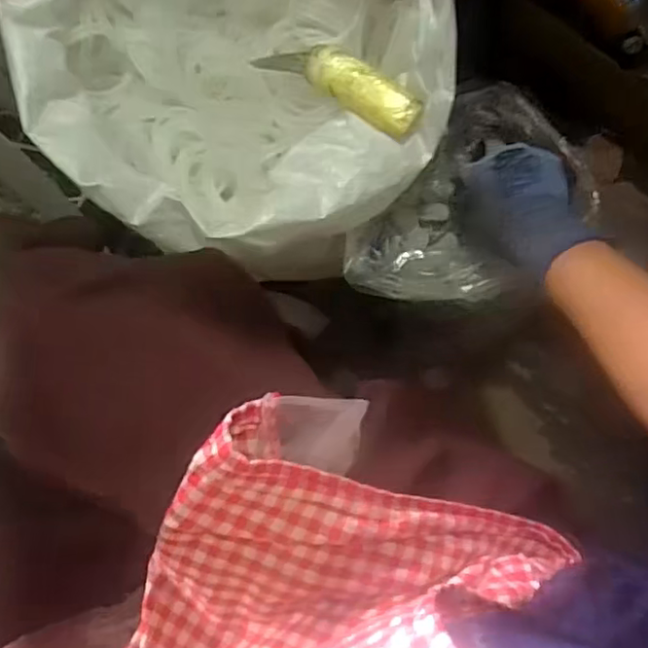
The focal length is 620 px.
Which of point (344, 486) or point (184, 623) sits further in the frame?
point (184, 623)

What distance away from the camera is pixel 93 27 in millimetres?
530

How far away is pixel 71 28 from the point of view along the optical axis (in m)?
0.52

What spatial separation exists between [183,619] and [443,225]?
414mm

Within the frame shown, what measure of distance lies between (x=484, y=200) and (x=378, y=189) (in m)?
0.10

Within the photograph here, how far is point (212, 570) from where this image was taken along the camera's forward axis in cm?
37.7

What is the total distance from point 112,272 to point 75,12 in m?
0.30

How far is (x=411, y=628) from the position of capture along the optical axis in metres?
0.25

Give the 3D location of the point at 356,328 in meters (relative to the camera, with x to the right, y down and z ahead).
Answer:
(0.042, 0.006, 0.812)

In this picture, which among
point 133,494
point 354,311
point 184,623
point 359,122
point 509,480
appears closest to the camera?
point 133,494

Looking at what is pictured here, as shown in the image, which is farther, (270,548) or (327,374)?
(327,374)

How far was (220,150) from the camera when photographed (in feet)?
1.78

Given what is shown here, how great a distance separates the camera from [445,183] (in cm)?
60.6

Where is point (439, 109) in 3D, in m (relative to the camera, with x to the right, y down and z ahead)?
(0.096, -0.180, 0.523)

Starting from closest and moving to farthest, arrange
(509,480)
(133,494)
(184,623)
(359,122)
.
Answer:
(133,494) < (184,623) < (509,480) < (359,122)

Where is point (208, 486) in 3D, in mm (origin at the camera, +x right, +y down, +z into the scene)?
(-63, 88, 339)

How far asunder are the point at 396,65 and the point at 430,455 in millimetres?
328

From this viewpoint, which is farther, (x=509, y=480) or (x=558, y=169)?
(x=558, y=169)

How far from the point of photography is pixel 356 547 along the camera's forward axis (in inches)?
14.83

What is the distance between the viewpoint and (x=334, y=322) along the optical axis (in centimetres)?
80.9

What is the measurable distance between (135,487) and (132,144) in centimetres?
30.9

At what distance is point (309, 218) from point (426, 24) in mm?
181

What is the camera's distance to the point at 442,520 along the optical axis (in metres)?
0.39
